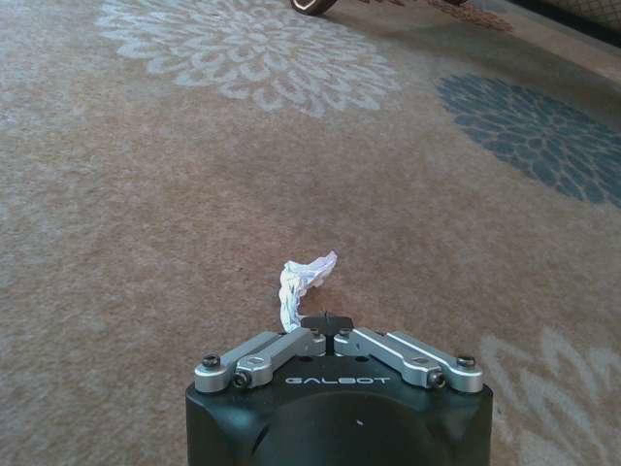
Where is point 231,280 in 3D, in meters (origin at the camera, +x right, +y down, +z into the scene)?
(-0.051, 0.030, 0.263)

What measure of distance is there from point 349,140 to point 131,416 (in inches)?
13.59

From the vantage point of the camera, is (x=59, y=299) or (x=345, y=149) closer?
(x=59, y=299)

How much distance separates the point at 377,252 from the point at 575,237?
9.88 inches

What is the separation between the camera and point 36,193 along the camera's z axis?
0.273 meters

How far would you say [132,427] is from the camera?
187mm

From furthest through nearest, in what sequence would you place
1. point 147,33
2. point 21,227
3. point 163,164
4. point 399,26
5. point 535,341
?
1. point 399,26
2. point 147,33
3. point 163,164
4. point 535,341
5. point 21,227

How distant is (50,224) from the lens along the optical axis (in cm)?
25.8

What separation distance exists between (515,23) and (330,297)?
1.237 meters

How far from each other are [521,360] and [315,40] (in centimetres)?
57.0

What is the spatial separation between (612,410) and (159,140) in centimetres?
41.8

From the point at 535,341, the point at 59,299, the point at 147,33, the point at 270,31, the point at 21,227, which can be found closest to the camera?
the point at 59,299

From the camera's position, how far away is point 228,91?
443mm

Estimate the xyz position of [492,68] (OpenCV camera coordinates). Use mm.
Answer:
(375, -336, 752)

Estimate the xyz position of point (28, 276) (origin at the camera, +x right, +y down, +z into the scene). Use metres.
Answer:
(-0.168, 0.024, 0.228)

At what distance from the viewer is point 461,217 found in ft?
1.251

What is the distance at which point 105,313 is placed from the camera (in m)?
0.224

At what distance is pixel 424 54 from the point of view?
0.714m

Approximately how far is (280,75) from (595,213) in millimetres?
431

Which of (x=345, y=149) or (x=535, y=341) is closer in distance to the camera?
(x=535, y=341)

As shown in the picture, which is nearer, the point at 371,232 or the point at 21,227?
the point at 21,227

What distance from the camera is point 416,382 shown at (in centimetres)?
13.5

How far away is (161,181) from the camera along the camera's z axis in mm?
314
